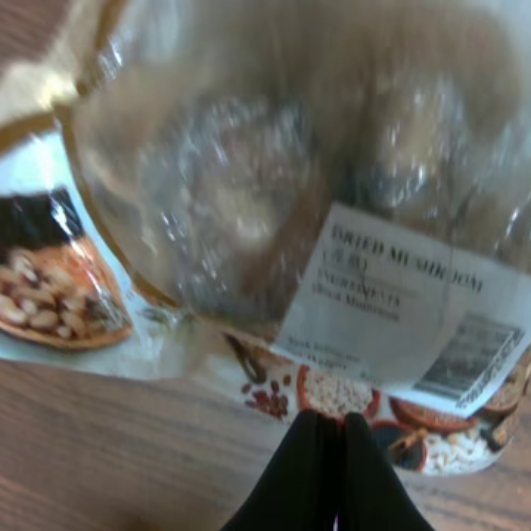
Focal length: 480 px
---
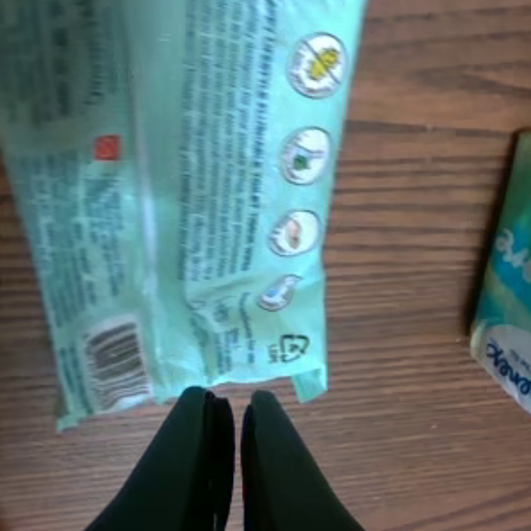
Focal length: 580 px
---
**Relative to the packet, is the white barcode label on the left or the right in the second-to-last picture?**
right

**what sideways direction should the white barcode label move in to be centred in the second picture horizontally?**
right

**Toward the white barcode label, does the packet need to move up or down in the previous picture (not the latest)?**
down

